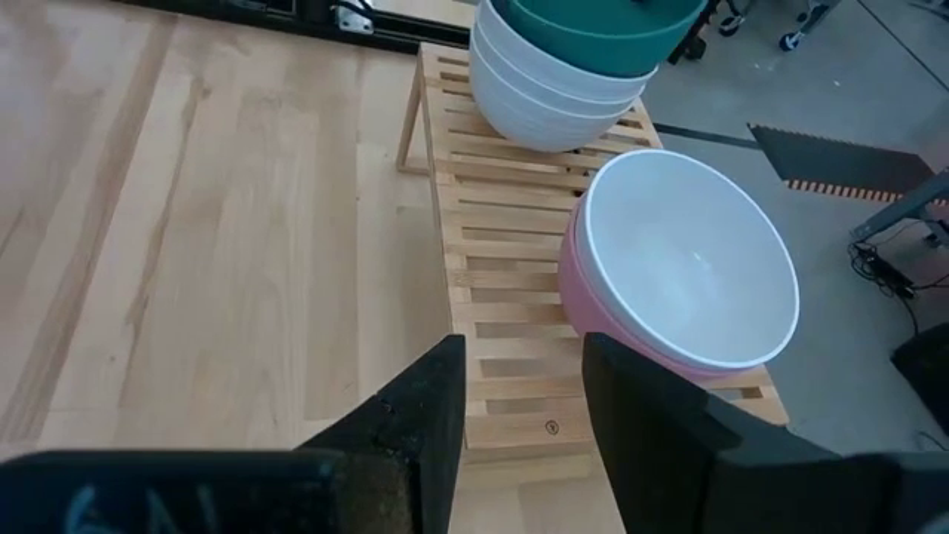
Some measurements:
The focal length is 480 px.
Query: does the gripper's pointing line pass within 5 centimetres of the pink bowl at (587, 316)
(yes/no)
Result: No
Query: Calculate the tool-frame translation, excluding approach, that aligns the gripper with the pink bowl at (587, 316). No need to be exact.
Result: 6 centimetres right, then 7 centimetres down
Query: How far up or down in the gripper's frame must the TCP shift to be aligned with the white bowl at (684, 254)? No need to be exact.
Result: 5 centimetres down
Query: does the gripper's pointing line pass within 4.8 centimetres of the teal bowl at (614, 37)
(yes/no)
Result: No
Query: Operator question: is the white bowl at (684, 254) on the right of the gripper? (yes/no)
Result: Yes
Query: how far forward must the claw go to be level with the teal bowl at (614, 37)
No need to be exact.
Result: 25 centimetres
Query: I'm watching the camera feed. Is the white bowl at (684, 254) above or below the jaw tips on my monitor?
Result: Above
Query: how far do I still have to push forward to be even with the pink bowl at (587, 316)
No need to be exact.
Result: 16 centimetres
